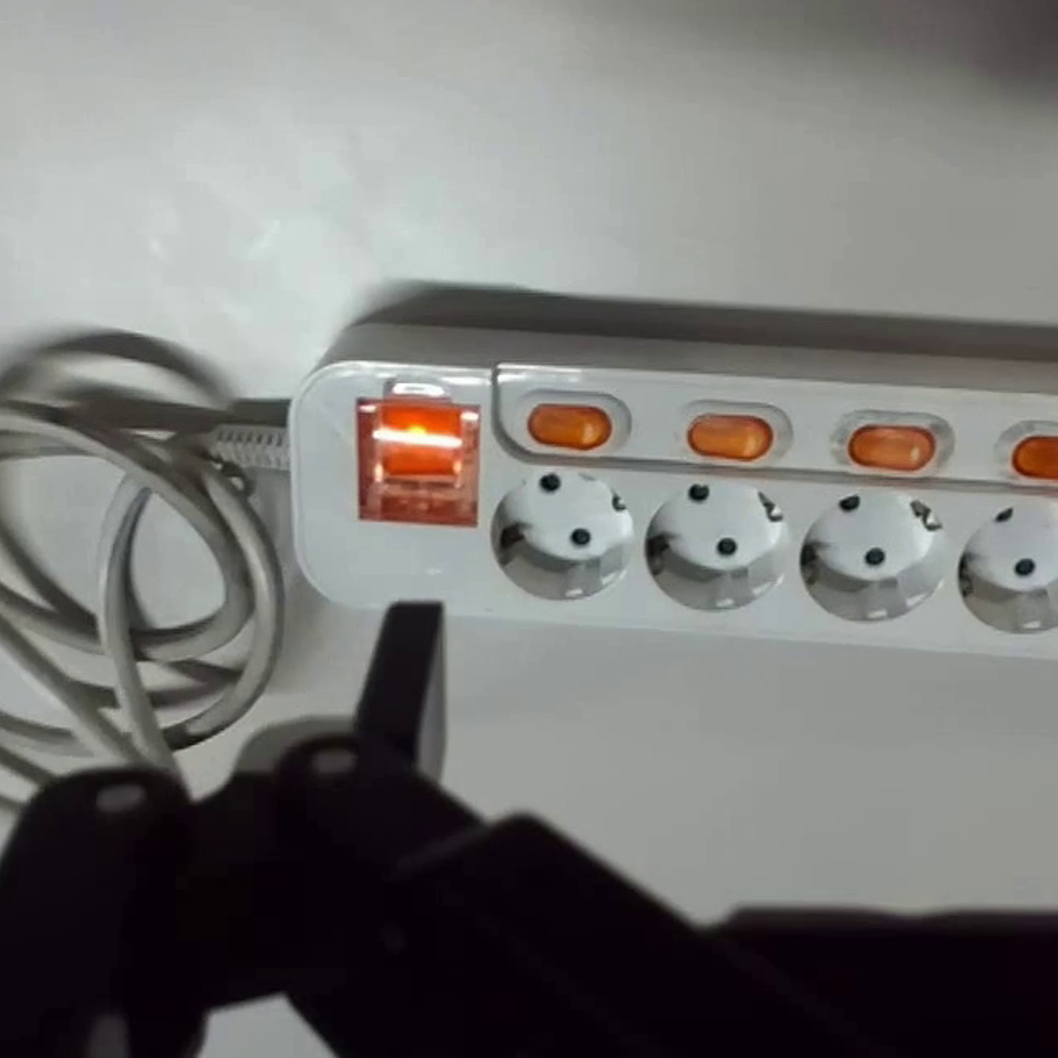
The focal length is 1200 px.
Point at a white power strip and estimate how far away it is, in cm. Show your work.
Pixel: (727, 490)
Edges: (886, 646), (904, 357)
Span in the image = √((904 - 886)² + (646 - 357)²) = 290 px
Real span ≈ 8.1 cm
Distance = focal length · real span / span in the image = 1200 · 8.1 / 290 = 33.5 cm
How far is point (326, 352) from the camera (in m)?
0.327
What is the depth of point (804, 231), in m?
0.327
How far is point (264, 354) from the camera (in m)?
0.353
